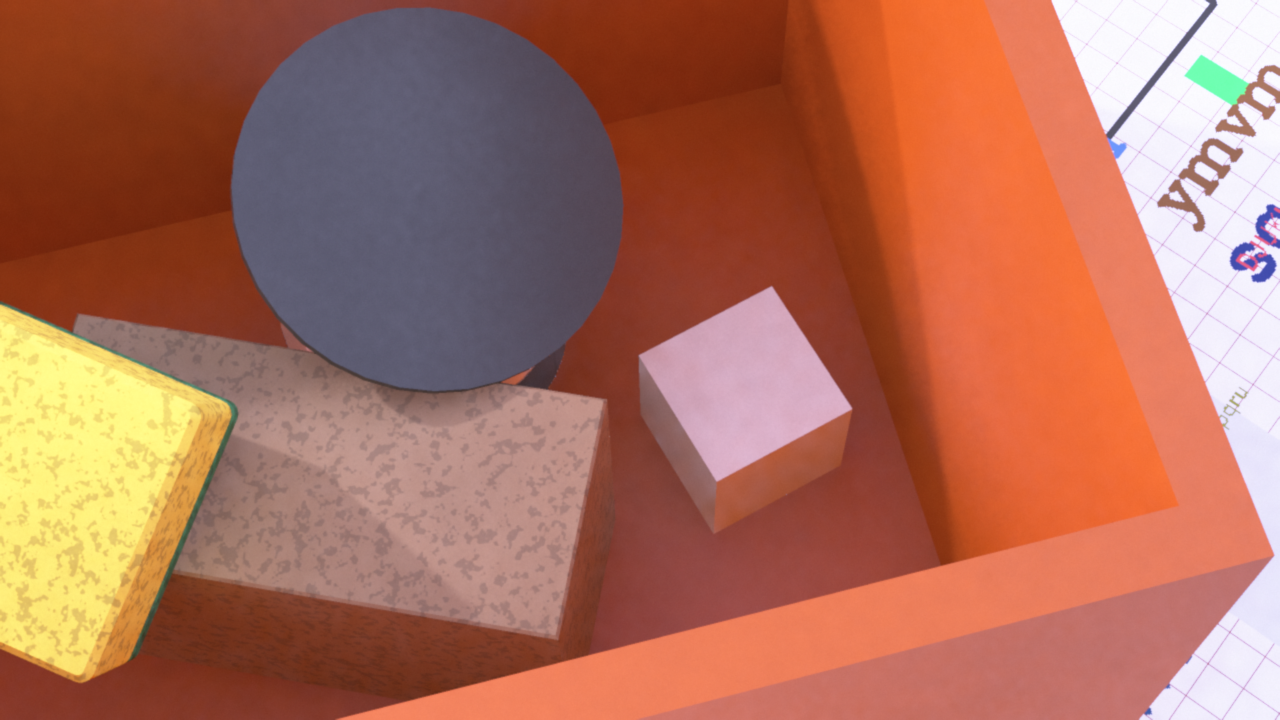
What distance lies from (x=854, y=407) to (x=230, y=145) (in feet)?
0.67

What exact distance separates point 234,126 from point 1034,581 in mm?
325

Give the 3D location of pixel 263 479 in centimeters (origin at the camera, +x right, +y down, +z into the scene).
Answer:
(-9.5, 3.0, 53.0)

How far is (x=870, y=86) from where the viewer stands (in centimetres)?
55.9

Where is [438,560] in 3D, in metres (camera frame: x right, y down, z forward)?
(-0.050, 0.050, 0.521)

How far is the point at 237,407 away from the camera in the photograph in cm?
53.8

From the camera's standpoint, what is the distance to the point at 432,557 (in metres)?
0.52

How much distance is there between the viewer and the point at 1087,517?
0.45 m

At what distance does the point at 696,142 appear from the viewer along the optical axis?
0.68 m

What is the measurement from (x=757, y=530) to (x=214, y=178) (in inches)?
7.86

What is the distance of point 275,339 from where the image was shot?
2.127ft

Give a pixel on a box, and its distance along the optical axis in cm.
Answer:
[381,523], 52.5 cm

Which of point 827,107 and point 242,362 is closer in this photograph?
point 242,362

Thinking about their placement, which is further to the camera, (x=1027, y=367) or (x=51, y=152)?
(x=51, y=152)

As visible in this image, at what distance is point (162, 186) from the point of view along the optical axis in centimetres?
64.4

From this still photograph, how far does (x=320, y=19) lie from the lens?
0.59 metres

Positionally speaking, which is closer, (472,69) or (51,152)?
(472,69)

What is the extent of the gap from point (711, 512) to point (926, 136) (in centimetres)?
14.6
